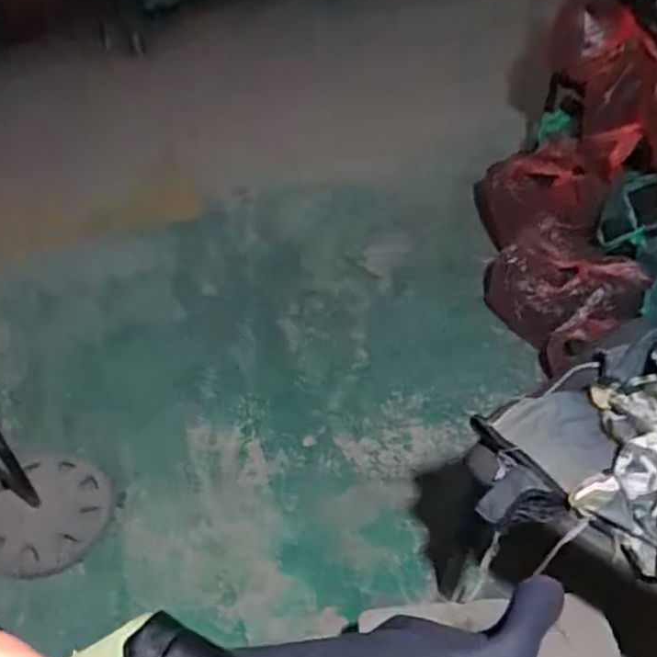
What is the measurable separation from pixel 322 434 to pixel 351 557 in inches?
11.84

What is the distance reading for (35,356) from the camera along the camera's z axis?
5.706 feet

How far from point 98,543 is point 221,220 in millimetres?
911

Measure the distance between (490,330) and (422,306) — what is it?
7.59 inches

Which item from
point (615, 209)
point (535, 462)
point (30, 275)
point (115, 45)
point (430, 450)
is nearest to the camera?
point (535, 462)

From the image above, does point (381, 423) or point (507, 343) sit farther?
point (507, 343)

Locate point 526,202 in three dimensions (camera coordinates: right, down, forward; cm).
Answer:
(51.3, -30.9, 186.3)

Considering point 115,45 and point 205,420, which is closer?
point 205,420

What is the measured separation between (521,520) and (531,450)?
0.341 ft

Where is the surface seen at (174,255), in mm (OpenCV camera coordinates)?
(-421, -184, 1849)

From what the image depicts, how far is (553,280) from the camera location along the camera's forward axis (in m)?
1.651

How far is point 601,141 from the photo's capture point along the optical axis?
176.6 centimetres

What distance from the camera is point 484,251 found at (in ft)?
6.585

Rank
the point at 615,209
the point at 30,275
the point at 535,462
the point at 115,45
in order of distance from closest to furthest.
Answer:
the point at 535,462 → the point at 615,209 → the point at 30,275 → the point at 115,45

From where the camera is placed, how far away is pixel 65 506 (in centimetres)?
137.4

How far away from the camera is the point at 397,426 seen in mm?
1534

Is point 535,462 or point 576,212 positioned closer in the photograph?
point 535,462

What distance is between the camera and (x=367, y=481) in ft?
4.689

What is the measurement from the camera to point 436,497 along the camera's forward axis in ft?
4.457

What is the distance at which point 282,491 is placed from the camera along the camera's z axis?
56.29 inches

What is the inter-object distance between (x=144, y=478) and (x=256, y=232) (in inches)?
28.25

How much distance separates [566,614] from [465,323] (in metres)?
0.886

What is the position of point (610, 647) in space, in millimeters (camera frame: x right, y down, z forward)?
(436, 494, 984)
